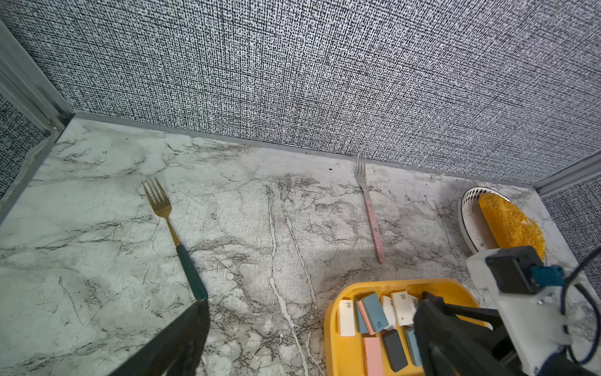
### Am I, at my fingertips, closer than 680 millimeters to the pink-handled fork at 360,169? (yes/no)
Yes

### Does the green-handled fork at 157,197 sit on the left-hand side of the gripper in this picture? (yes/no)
Yes

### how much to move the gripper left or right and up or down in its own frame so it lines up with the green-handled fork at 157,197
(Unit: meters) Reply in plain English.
The in-plane displacement from the gripper axis to the green-handled fork at 157,197 amounts to 0.230 meters left and 0.066 meters down.

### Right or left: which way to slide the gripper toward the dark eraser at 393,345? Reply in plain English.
The lateral correction needed for the dark eraser at 393,345 is to the right.

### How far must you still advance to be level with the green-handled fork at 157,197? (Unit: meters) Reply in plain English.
The forward distance from the fingertips along the gripper's axis to the green-handled fork at 157,197 is 0.221 meters.

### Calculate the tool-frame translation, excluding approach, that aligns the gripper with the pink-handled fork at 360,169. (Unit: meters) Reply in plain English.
In the end effector's frame, pointing the fingers straight at the pink-handled fork at 360,169 calls for a shift of 0.115 meters right and 0.077 meters down.

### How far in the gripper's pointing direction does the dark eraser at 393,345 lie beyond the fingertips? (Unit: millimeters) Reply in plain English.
To be level with the dark eraser at 393,345, the gripper must still advance 112 millimeters.

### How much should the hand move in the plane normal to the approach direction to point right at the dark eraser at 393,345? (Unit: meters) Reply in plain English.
The alignment correction needed for the dark eraser at 393,345 in the end effector's frame is 0.123 meters right and 0.232 meters down.

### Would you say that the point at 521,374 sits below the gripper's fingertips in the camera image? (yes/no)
Yes.

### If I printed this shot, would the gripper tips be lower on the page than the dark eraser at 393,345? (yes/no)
No.

